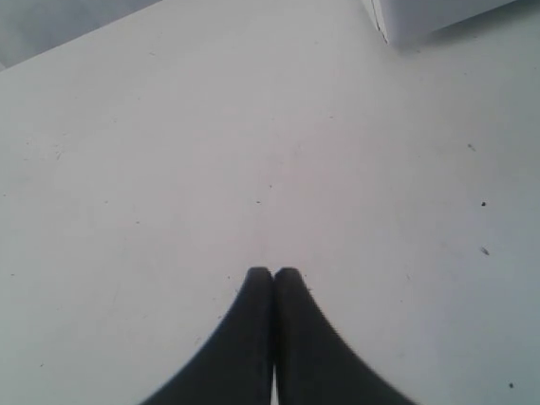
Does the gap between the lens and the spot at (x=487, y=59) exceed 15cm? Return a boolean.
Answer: True
